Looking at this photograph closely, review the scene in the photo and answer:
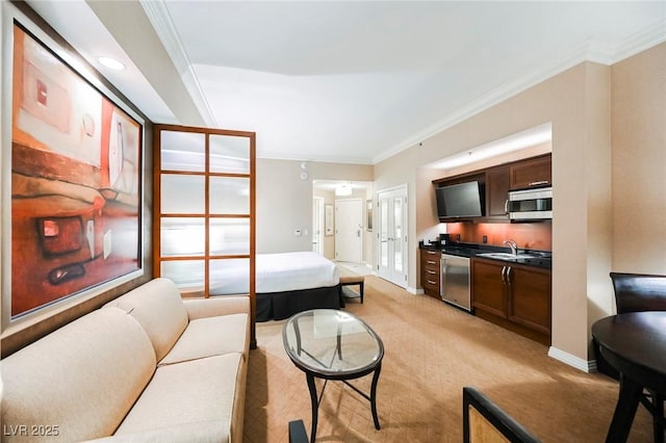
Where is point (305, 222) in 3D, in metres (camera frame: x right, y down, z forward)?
(-0.63, 0.01, 5.54)

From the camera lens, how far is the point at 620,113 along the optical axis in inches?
85.7

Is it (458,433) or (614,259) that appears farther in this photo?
(614,259)

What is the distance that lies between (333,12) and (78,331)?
241 cm

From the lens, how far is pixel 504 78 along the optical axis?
2.62m

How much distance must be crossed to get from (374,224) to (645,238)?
167 inches

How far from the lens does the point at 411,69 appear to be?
2438 millimetres

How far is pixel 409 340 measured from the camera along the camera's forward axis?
2752mm

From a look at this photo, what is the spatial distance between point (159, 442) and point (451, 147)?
162 inches

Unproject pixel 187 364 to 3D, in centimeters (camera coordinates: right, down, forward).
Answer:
(-90, 89, 151)

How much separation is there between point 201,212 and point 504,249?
164 inches

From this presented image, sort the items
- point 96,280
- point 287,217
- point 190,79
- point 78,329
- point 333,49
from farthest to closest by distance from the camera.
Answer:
point 287,217 > point 190,79 > point 333,49 > point 96,280 > point 78,329

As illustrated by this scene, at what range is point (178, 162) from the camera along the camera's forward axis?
241 centimetres

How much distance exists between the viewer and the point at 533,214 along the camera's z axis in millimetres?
2881

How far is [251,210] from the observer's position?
262cm

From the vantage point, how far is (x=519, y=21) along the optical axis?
1.86m

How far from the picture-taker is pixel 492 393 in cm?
191

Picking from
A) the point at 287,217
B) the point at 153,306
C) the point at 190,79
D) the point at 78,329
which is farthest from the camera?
the point at 287,217

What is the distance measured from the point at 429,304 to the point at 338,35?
3.78 metres

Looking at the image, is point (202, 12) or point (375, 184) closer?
point (202, 12)

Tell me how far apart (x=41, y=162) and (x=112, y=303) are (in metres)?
0.87

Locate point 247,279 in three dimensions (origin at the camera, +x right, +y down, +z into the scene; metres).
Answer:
(-0.93, 0.63, 2.65)

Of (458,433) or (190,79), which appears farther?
(190,79)
